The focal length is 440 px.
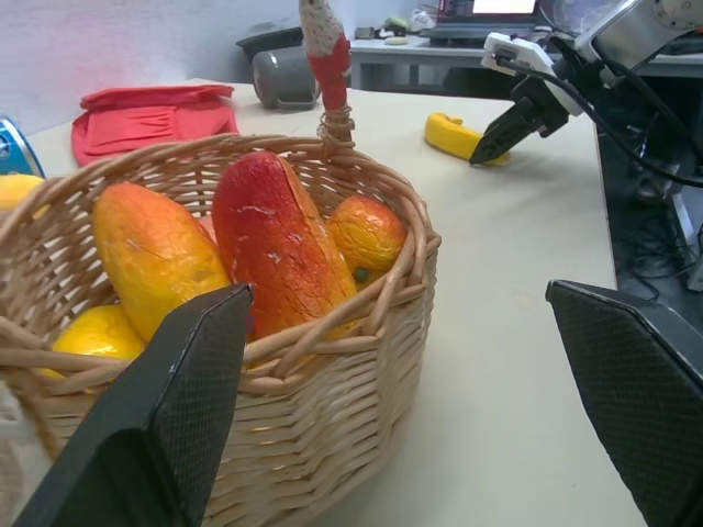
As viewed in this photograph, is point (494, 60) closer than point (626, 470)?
No

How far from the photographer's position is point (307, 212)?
0.176 m

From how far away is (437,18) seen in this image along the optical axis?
4.185 ft

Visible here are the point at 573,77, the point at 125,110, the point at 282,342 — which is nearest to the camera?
the point at 282,342

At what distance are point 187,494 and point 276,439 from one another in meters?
0.073

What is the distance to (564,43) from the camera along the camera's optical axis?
1.329 ft

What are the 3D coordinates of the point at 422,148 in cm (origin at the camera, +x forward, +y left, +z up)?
(55.3, -9.2, 15.0)

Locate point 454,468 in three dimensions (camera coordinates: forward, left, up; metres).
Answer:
(0.204, -0.049, -0.095)

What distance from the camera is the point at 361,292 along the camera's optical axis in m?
0.139

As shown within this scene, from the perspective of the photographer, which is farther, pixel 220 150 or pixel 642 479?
pixel 220 150

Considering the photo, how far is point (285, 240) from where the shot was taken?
166mm

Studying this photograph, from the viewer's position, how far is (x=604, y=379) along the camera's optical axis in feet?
0.263

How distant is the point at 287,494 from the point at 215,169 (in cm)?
19.0

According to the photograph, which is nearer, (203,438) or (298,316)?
(203,438)

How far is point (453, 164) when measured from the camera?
20.02 inches

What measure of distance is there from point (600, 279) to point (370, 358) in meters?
0.248

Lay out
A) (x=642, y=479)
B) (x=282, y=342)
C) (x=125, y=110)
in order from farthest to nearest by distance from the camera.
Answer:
1. (x=125, y=110)
2. (x=282, y=342)
3. (x=642, y=479)

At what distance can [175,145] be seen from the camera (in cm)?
24.8

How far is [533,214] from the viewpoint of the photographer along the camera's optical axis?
0.405 metres

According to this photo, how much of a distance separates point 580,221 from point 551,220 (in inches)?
0.98

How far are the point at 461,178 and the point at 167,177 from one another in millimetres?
321

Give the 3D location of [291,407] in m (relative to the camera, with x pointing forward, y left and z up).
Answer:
(0.131, 0.017, -0.043)

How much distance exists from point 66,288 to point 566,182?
0.458m
